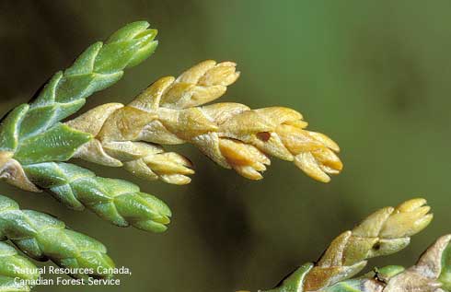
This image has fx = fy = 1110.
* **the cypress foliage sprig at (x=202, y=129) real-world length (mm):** 13
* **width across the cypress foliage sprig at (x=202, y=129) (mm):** 6
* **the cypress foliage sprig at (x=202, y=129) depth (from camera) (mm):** 50
